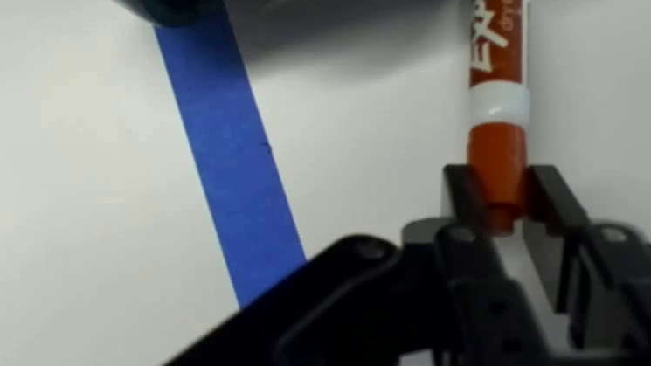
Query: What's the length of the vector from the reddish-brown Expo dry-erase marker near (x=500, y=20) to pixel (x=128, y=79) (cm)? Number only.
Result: 11.6
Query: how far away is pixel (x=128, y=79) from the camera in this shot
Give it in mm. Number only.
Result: 207
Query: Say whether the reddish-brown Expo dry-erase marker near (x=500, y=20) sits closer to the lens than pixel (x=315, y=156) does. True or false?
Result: True
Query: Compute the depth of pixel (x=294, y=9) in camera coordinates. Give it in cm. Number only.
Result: 20.6
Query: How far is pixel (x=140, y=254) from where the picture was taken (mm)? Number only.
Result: 204
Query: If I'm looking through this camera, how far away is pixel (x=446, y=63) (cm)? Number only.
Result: 20.3
